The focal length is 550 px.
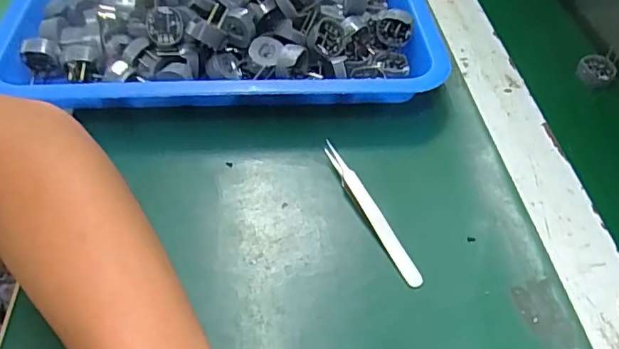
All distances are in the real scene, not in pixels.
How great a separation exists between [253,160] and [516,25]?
3.111ft

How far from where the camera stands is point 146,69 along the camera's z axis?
0.393m

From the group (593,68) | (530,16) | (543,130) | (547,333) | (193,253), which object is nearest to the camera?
(547,333)

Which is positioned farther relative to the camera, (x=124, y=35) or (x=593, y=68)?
(x=593, y=68)

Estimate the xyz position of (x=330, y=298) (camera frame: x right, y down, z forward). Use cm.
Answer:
(1.1, 6.7, 29.4)

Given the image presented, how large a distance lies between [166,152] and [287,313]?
14.7cm

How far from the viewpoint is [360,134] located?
390 mm

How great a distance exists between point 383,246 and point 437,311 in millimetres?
48

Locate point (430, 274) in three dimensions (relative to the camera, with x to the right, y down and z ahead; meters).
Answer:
(0.068, 0.057, 0.310)

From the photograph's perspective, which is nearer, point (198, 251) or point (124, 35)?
point (198, 251)

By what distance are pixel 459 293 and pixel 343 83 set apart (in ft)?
0.526

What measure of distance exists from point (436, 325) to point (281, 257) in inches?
3.63

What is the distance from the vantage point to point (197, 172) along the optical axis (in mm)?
357

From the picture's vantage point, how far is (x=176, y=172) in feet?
1.169

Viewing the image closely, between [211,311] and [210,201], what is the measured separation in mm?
78

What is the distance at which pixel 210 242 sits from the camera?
315 mm

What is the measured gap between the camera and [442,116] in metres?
0.402

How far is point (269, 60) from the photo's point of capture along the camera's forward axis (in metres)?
0.388

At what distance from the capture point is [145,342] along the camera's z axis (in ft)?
0.741

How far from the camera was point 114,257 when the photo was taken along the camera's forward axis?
0.245m

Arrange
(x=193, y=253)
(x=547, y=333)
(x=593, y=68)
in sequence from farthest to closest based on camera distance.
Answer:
(x=593, y=68)
(x=193, y=253)
(x=547, y=333)

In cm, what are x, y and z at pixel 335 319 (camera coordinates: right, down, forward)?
(1.4, 7.6, 28.6)

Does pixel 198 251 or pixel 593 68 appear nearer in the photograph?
pixel 198 251
